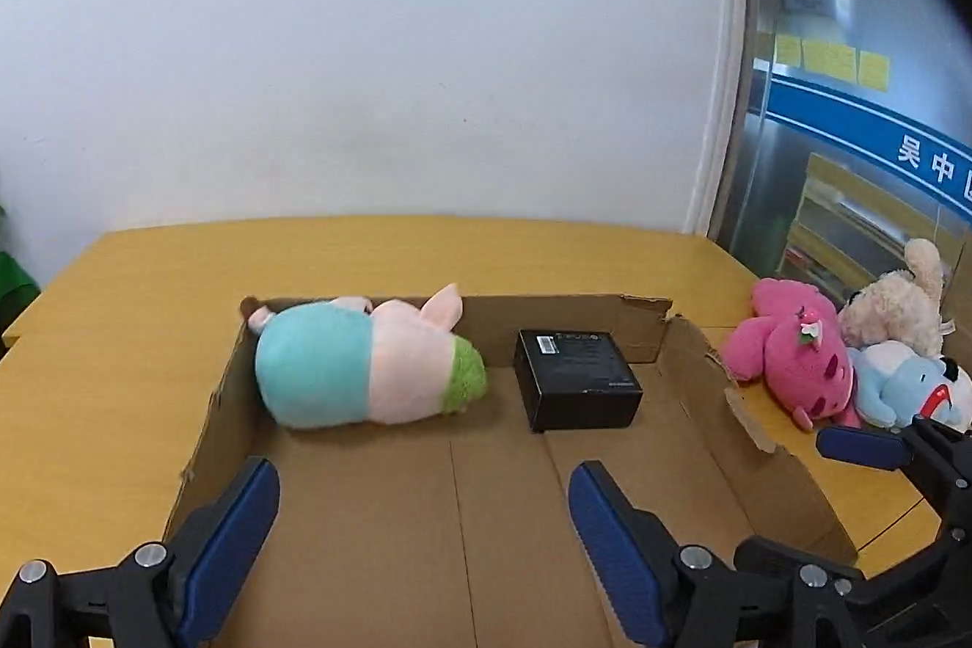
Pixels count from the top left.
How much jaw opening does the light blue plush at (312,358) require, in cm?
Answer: 8.7cm
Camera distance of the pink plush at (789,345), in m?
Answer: 0.398m
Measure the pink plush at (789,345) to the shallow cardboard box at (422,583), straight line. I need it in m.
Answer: 0.471m
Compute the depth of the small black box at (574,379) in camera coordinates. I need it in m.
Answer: 0.378m
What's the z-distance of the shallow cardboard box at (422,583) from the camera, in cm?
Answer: 26.7cm
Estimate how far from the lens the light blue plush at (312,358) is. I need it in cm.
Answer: 32.5cm
